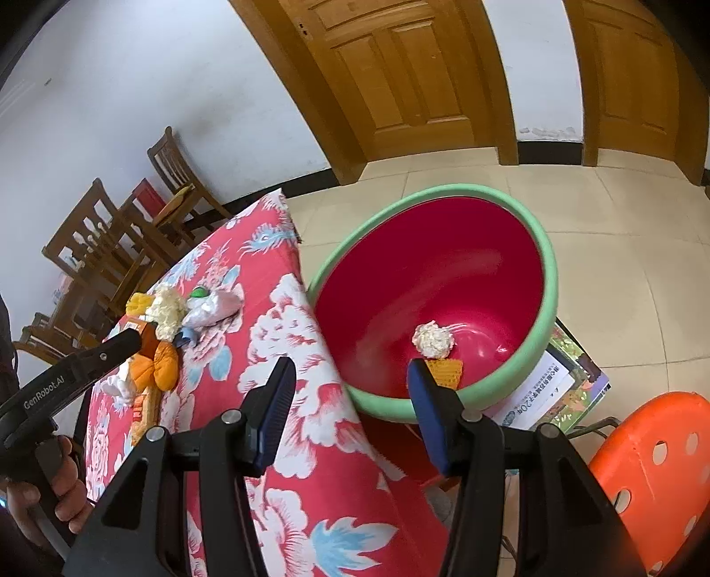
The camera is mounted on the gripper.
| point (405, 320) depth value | 434 millimetres |
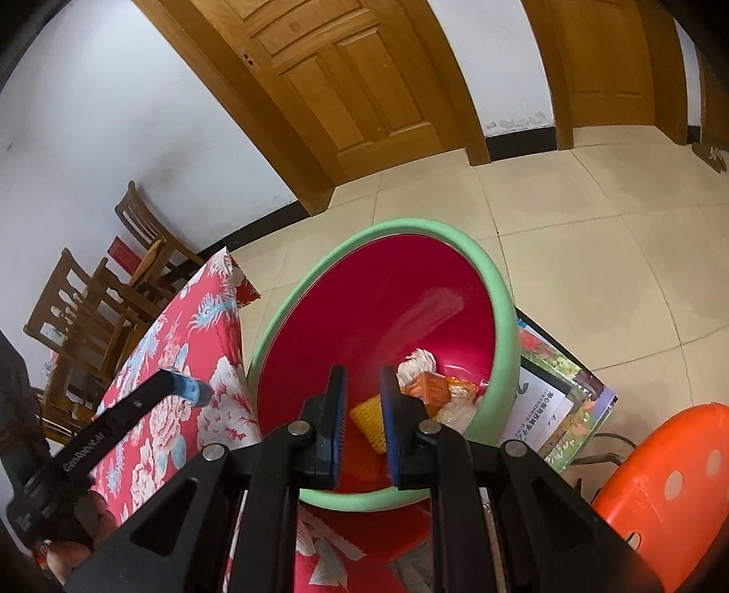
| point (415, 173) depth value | 1261 millimetres |
